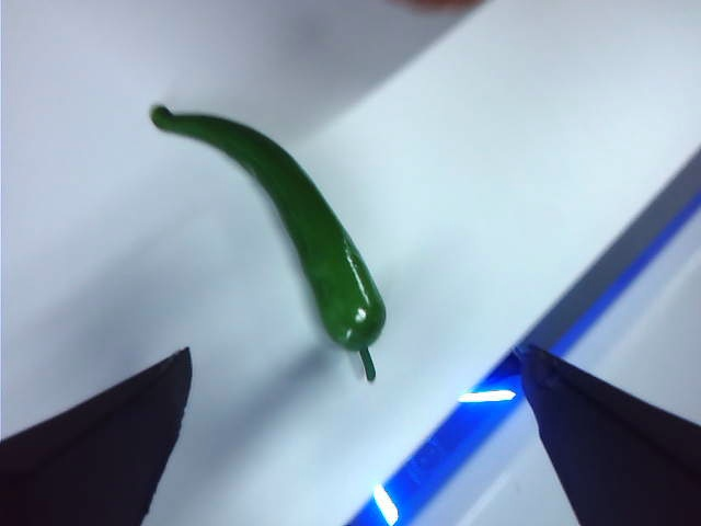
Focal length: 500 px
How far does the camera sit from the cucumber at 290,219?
24.2 centimeters.
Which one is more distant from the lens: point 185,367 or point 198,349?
Point 198,349.
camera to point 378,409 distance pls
25.0 centimeters.
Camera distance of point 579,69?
30.8 centimeters.
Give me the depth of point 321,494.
23.7 centimeters.
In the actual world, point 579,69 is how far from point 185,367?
29.7 centimeters.
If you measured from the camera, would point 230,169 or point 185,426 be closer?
Point 185,426.
